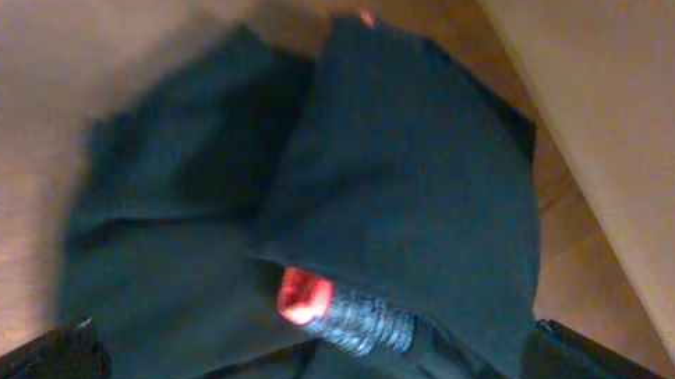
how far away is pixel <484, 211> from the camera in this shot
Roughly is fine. about 8 in
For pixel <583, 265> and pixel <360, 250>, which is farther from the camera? pixel <583, 265>
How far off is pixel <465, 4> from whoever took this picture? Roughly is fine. about 14 in
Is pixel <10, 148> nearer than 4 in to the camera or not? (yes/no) no
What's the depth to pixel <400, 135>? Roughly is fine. about 8 in
